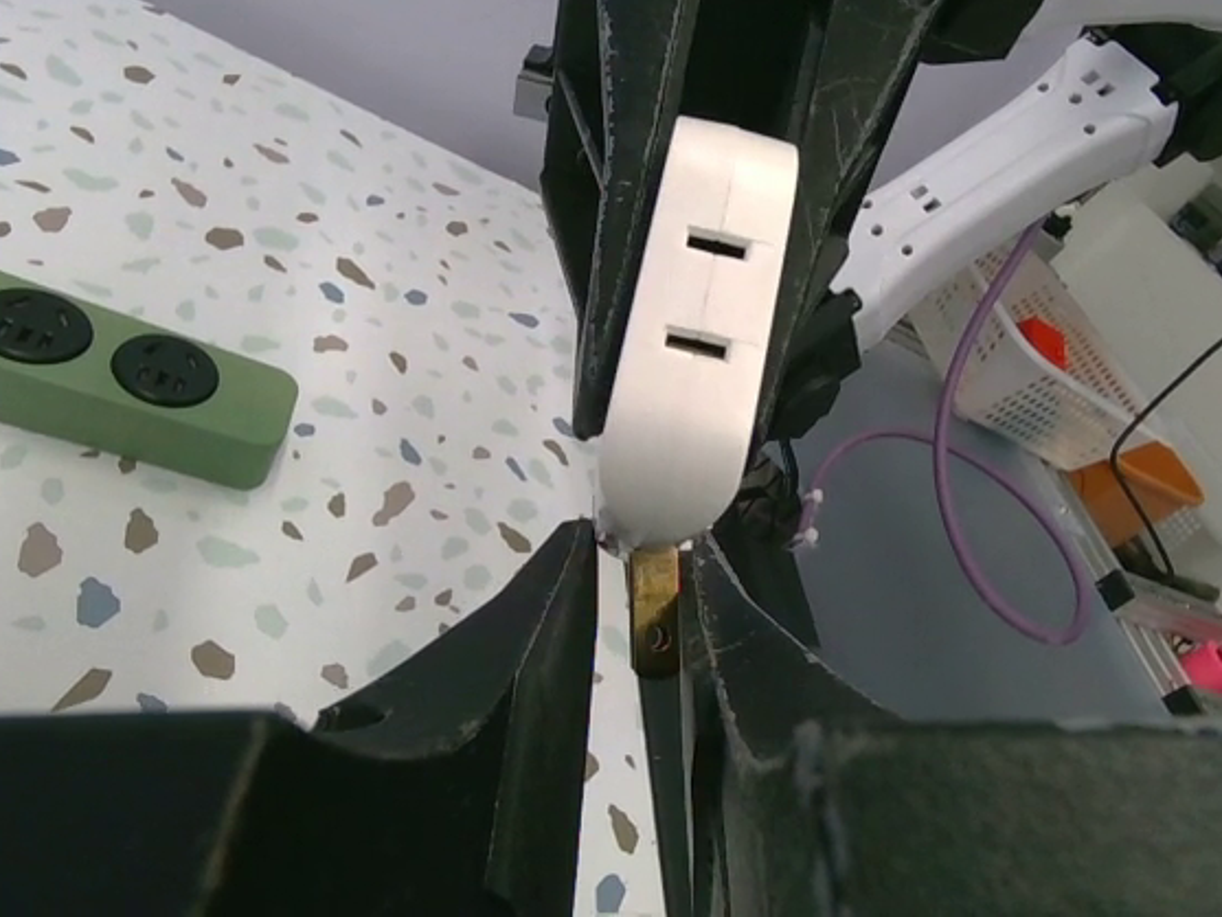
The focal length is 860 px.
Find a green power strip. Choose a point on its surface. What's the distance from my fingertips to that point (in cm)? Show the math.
Where the fingertips would meet: at (635, 539), depth ≈ 14.8 cm
Green power strip: at (62, 367), depth ≈ 30.4 cm
Forward = object depth - fingertip depth = 30.4 - 14.8 = 15.6 cm
Right of the fingertips ≈ -21.5 cm
Down from the fingertips ≈ -3.5 cm
Straight-line distance = √(forward² + right² + down²) = √(15.6² + (-21.5)² + (-3.5)²) = 26.8 cm
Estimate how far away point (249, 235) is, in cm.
44.7
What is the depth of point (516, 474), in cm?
44.5
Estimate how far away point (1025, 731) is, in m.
0.033
